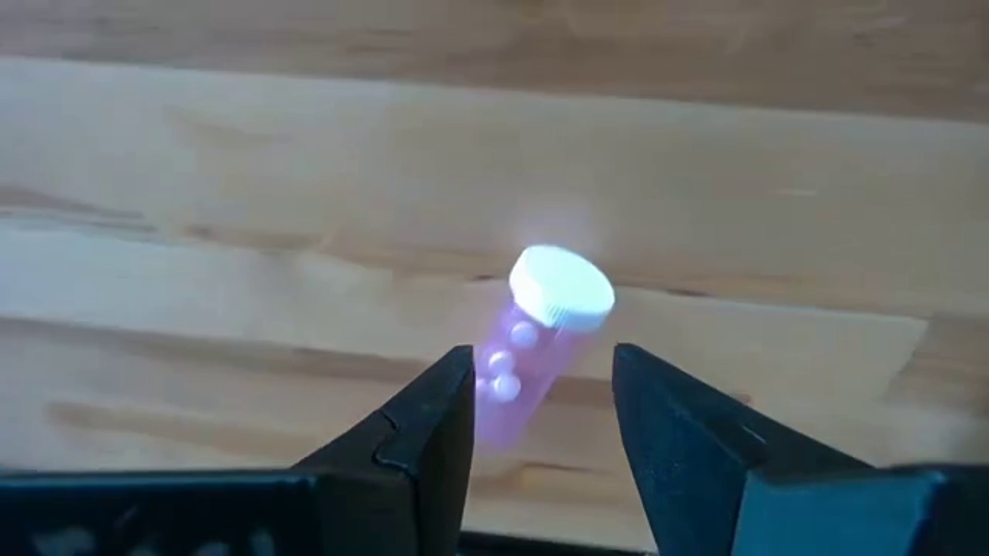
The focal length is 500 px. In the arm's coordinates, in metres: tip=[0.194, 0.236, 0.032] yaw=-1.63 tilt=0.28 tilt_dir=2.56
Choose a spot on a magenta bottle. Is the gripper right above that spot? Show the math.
Magenta bottle: at (532, 348)
Where the gripper would land: (562, 273)
Gap right in the picture ~ -0.006 m
Gap up in the picture ~ -0.026 m
Picture right, in the arm's axes = (cos(yaw), sin(yaw)) = (cos(-1.63), sin(-1.63)) = (-0.059, -0.998)
Picture up, in the arm's axes = (-sin(yaw), cos(yaw)) = (0.998, -0.059)
Move = gap right * picture right + gap up * picture up = -0.006 * (-0.059, -0.998) + (-0.026) * (0.998, -0.059) = (-0.026, 0.008) m
Goal = tip + move = (0.194, 0.236) + (-0.026, 0.008) = (0.168, 0.244) m
Distance to move = sqrt((-0.026)**2 + 0.008**2) = 0.027 m
Lined up (within 0.02 m)? 0.027 >= 0.02, so no
